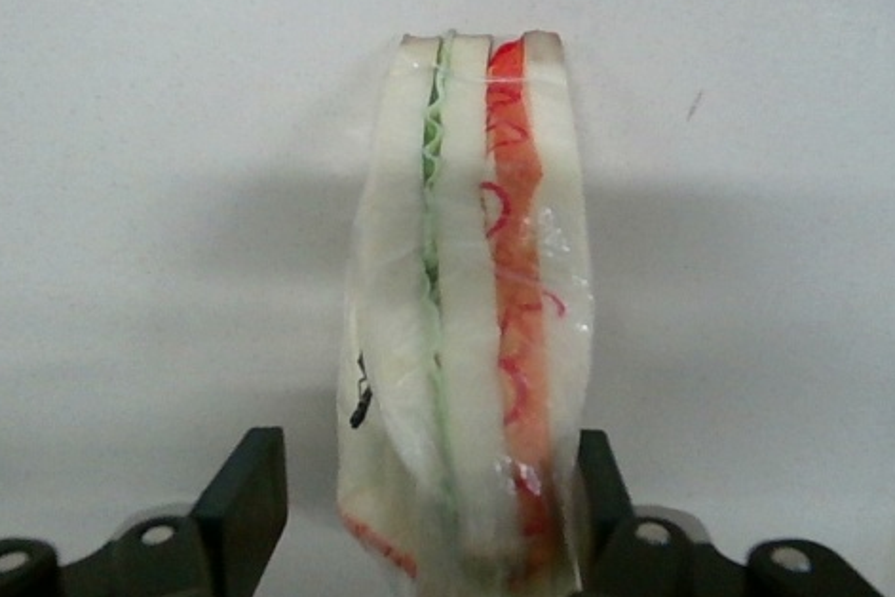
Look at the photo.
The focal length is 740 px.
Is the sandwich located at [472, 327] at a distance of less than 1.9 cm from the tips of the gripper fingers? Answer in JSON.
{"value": false}

